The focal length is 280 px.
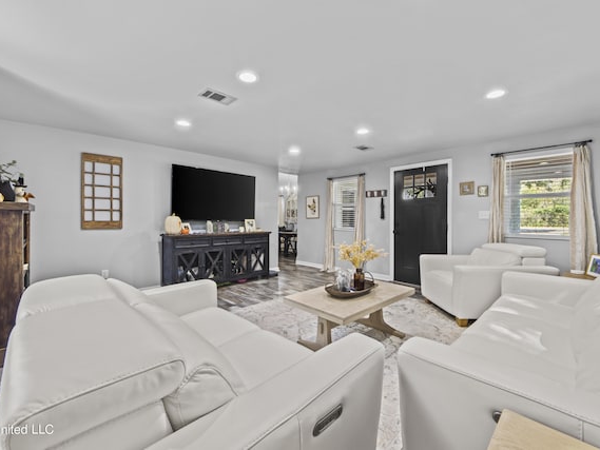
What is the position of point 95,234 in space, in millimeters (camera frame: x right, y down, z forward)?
(-2879, 132, 3872)

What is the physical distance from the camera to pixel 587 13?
1.54m

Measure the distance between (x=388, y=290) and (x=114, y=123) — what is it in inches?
145

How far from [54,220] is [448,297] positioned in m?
4.96

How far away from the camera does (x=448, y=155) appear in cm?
442

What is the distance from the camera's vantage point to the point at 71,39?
1.77 meters

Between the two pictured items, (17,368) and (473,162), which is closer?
(17,368)

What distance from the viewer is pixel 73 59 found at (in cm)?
199

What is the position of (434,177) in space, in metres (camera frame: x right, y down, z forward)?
(2.23, -0.79, 4.58)

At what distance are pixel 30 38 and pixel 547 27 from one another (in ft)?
10.5

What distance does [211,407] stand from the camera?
29.0 inches

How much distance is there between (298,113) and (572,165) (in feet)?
11.3

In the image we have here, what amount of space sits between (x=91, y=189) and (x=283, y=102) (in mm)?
3042

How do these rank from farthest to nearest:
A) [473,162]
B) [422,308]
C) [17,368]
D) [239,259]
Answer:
[239,259]
[473,162]
[422,308]
[17,368]

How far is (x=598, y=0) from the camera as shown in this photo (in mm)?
1450

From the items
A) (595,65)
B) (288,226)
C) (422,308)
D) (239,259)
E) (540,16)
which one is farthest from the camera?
(288,226)

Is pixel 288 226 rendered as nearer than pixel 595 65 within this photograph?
No

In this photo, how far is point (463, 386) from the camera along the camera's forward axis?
0.98 metres

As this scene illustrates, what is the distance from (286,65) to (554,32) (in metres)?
1.69

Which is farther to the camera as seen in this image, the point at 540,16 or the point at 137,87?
the point at 137,87

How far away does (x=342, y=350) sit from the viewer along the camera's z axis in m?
1.06

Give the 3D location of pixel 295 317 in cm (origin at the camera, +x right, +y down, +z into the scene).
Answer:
(-5, 105, 314)

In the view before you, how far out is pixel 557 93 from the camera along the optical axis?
2504mm
